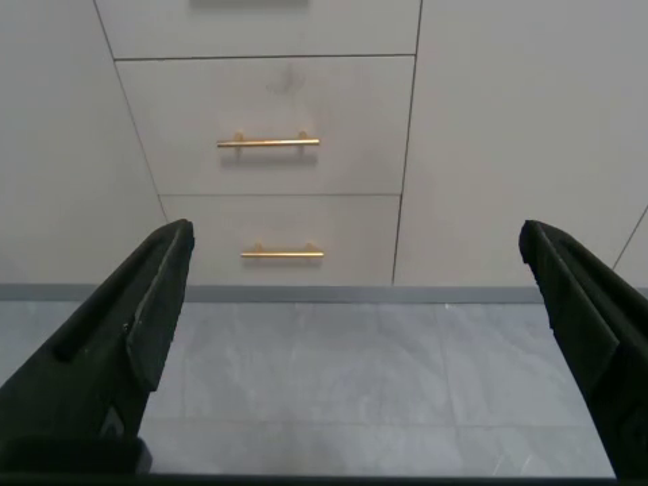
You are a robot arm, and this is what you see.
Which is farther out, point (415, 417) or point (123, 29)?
point (415, 417)

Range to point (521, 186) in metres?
0.770 m

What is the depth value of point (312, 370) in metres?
0.876 m

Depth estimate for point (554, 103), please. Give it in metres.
0.664 m

